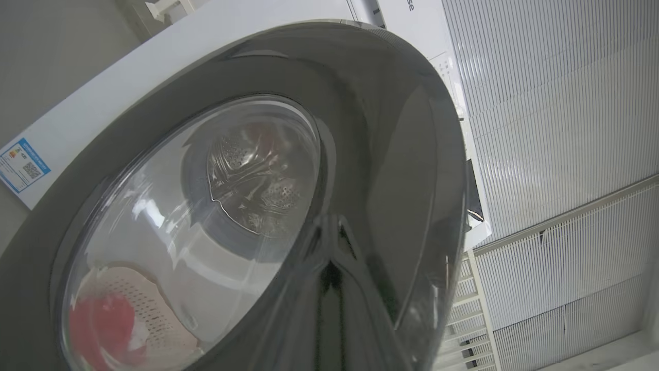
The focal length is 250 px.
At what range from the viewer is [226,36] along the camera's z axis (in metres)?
0.349

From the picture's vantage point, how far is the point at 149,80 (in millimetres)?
357

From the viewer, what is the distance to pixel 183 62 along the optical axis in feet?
1.160

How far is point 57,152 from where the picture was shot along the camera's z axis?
38.4 cm

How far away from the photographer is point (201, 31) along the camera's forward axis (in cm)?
34.7

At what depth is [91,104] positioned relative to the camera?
363 millimetres
